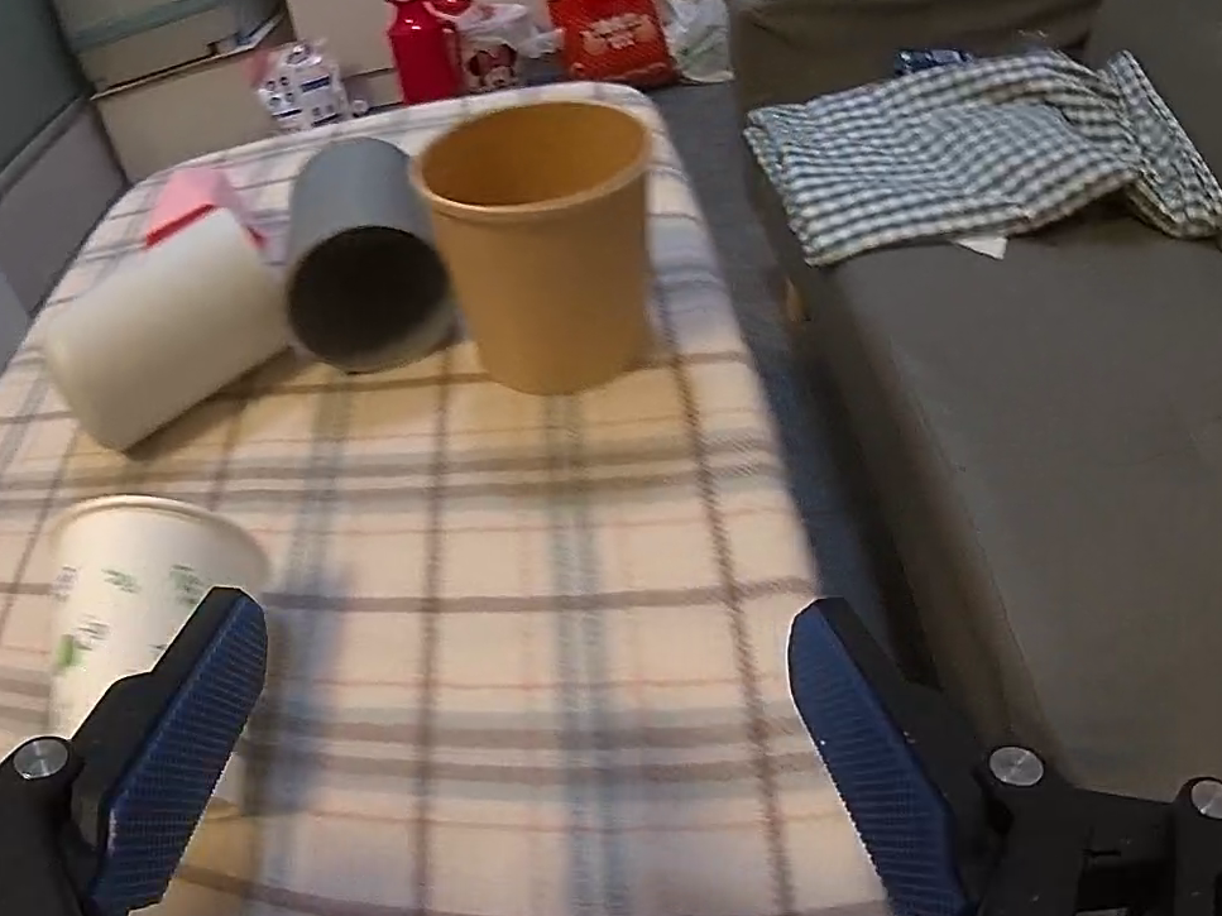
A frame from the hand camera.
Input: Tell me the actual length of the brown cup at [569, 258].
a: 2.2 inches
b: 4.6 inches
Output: b
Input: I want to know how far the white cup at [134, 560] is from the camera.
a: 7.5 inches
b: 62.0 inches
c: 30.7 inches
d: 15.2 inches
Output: a
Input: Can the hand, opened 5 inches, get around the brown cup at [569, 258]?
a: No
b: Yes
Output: b
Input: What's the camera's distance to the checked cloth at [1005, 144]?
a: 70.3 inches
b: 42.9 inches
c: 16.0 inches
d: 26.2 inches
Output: d
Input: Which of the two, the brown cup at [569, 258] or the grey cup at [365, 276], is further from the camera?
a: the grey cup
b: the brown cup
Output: a
